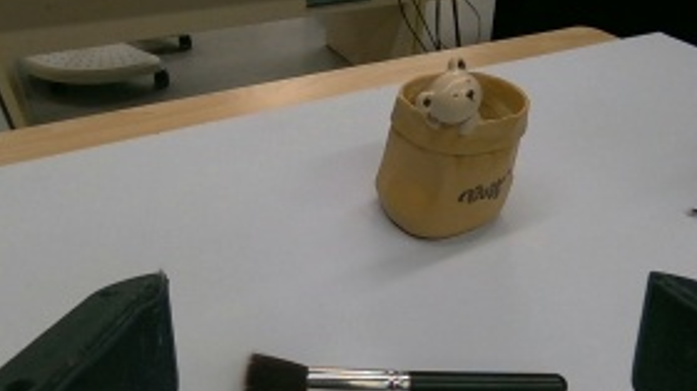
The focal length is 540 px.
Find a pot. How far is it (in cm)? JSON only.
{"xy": [451, 155], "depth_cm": 29.4}
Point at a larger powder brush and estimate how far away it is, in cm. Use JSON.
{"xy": [406, 382], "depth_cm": 24.3}
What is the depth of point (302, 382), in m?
0.24
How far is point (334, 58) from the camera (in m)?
2.09
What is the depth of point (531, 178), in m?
0.39
